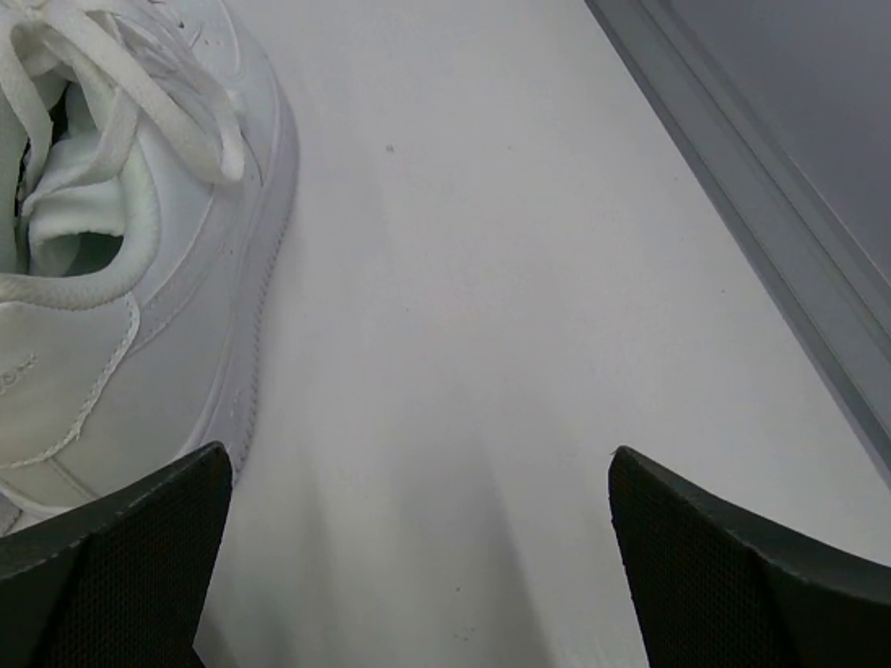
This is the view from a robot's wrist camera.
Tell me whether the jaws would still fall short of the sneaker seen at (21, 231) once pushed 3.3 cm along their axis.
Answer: yes
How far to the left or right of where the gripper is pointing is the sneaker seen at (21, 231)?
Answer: left 4.7 in
